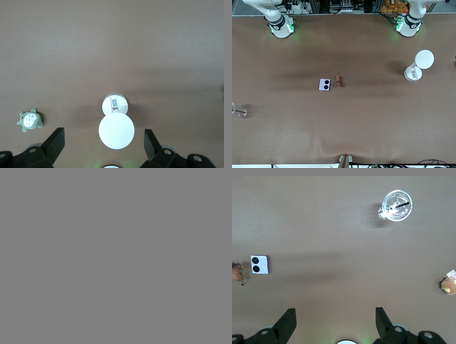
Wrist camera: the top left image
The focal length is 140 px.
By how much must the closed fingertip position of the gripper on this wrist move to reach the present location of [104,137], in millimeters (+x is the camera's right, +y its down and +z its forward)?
(-18, 107, 276)

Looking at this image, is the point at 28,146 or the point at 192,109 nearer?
the point at 192,109

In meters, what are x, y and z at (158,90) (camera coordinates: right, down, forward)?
(0.214, 0.022, 0.635)

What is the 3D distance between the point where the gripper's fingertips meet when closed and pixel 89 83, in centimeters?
48.2

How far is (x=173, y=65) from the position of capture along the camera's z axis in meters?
0.612

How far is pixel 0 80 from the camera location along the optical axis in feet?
2.068

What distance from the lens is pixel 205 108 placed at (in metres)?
0.650

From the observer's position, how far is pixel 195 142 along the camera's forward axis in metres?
0.685

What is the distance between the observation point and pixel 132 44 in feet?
1.952

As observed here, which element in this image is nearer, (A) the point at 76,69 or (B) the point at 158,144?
(B) the point at 158,144

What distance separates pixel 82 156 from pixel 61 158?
0.116 meters

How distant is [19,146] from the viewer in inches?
27.57

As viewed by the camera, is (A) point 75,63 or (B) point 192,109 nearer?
(A) point 75,63

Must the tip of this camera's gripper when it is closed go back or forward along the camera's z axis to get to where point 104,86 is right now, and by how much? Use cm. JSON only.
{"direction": "forward", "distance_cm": 46.9}

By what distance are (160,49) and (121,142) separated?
42.0 cm

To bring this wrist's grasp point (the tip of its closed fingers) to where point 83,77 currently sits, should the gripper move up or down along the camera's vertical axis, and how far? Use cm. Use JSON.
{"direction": "up", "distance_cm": 9.7}

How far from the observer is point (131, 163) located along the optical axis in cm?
71.6

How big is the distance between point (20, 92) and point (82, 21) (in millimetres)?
442

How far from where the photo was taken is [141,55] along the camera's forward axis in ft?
1.983

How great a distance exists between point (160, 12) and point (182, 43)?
16.5cm

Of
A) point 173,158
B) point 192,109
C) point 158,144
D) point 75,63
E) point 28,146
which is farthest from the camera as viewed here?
point 28,146

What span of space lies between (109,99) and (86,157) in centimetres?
36.0

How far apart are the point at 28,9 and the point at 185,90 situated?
78.1cm

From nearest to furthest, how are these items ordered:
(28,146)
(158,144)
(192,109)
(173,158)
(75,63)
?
(173,158) < (158,144) < (75,63) < (192,109) < (28,146)

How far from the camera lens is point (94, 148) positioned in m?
0.700

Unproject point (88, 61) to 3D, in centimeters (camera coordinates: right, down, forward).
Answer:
(-11.1, -10.8, 61.0)

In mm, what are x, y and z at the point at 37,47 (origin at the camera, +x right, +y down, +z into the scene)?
(-339, -171, 599)
